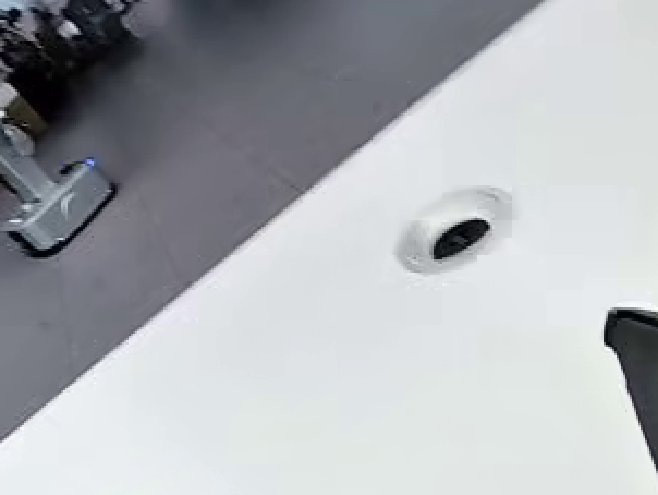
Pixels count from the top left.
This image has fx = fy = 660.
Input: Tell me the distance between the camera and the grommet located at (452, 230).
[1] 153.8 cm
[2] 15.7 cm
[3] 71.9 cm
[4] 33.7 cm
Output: 4
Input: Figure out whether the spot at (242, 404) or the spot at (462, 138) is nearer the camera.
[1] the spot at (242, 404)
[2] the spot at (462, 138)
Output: 1
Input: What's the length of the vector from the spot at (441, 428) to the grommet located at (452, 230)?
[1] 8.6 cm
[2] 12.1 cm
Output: 2
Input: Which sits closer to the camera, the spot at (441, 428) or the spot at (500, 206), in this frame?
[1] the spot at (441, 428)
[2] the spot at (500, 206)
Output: 1
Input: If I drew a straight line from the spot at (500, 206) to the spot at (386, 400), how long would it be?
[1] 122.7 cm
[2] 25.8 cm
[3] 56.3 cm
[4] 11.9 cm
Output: 4
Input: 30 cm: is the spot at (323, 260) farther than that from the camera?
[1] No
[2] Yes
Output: 2
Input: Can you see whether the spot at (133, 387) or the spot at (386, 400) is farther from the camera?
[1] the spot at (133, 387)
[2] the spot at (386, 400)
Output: 1
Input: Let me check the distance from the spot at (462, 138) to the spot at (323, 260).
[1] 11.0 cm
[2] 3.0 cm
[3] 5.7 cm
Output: 1
